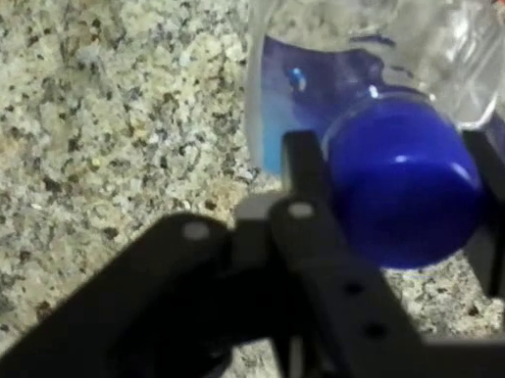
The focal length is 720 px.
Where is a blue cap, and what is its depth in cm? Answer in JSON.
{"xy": [410, 193], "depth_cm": 14.2}
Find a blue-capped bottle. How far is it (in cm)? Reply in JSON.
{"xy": [354, 22], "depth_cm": 19.5}
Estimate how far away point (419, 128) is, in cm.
14.9
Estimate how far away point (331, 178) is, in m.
0.146
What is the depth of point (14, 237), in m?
0.362
